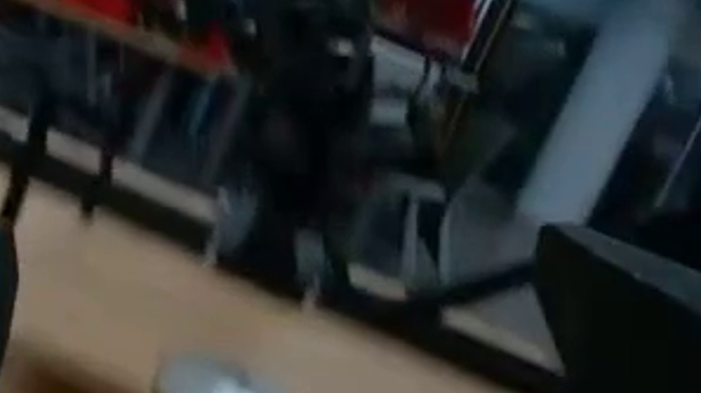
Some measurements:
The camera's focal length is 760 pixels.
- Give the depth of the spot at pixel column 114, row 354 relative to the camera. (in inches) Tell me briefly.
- Around 17.0 inches.
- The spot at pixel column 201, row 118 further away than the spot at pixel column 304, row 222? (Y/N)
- Y
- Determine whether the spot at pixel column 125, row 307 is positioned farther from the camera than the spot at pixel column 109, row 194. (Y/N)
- N
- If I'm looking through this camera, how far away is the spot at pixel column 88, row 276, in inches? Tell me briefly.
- Roughly 19.8 inches from the viewpoint.
